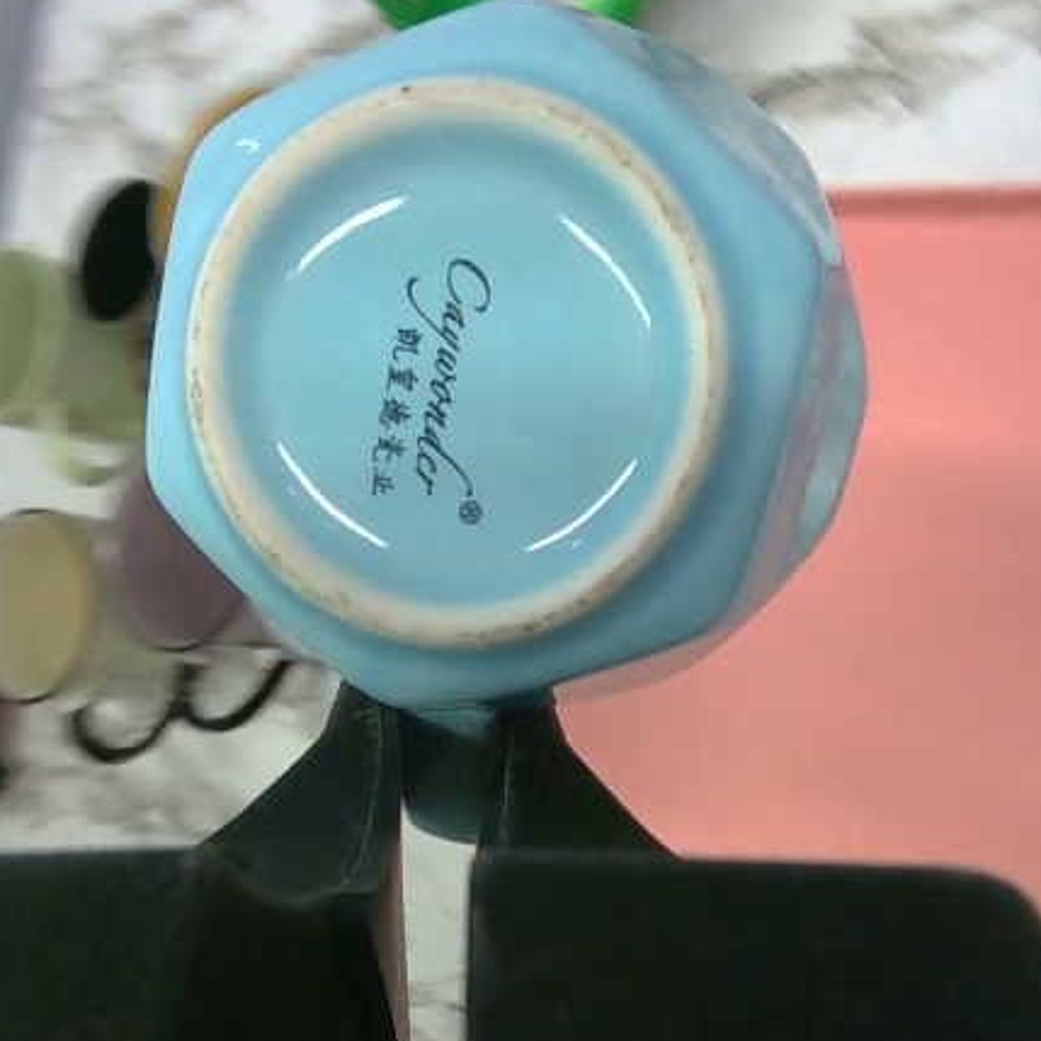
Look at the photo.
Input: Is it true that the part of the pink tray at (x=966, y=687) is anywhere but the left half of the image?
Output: Yes.
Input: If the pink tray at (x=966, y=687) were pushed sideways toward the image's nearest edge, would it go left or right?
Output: Right.
